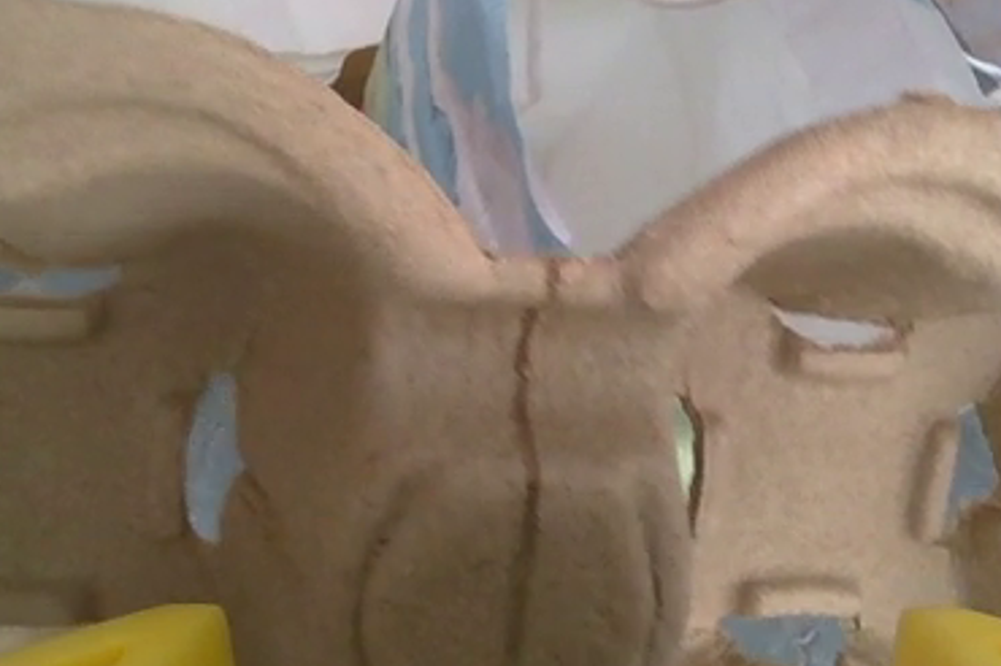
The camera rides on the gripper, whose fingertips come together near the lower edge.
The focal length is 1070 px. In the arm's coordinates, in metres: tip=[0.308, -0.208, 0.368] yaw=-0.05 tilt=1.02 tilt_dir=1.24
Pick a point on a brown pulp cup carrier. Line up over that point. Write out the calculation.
Brown pulp cup carrier: pixel (466, 569)
Going straight down, the gripper lands at: (560, 653)
Error right in the picture ~ -0.009 m
Error up in the picture ~ 0.006 m
Picture right, in the arm's axes = (cos(yaw), sin(yaw)) = (cos(-0.05), sin(-0.05)) = (0.999, -0.050)
Picture up, in the arm's axes = (-sin(yaw), cos(yaw)) = (0.050, 0.999)
Move = error right * picture right + error up * picture up = -0.009 * (0.999, -0.050) + 0.006 * (0.050, 0.999) = (-0.009, 0.006) m
Target = tip + move = (0.308, -0.208) + (-0.009, 0.006) = (0.299, -0.202) m
Length of the move = sqrt((-0.009)**2 + 0.006**2) = 0.011 m
Already lined up (within 0.02 m)? 0.011 < 0.02, so yes
